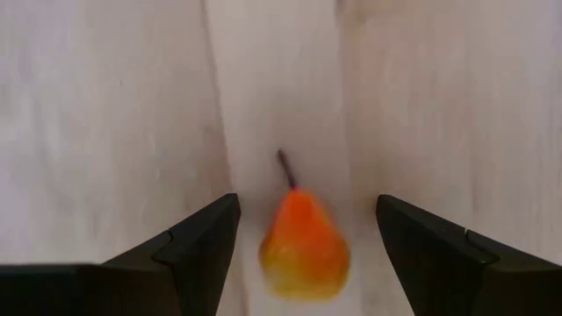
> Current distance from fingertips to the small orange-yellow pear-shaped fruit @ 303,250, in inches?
0.8
